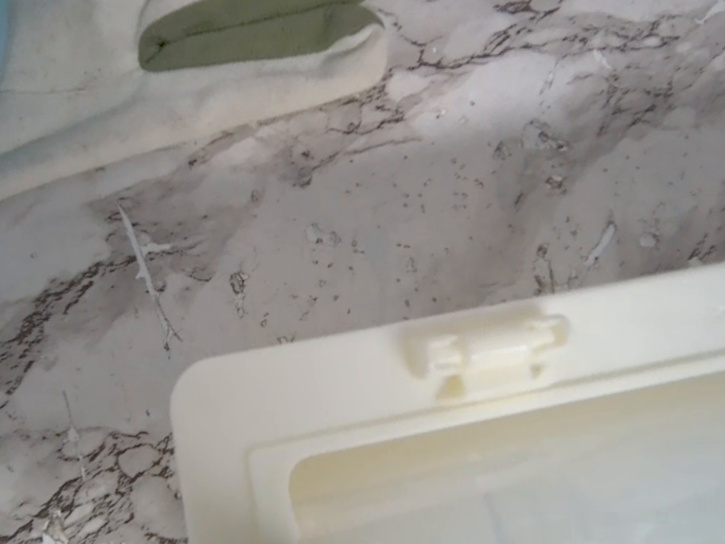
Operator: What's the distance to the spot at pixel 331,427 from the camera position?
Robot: The spot at pixel 331,427 has a depth from the camera of 3.8 inches.
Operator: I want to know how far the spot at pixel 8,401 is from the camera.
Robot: Relative to the camera, the spot at pixel 8,401 sits at a depth of 5.7 inches.
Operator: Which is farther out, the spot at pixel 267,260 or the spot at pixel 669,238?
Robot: Given the spot at pixel 267,260 and the spot at pixel 669,238, the farther one from the lens is the spot at pixel 669,238.
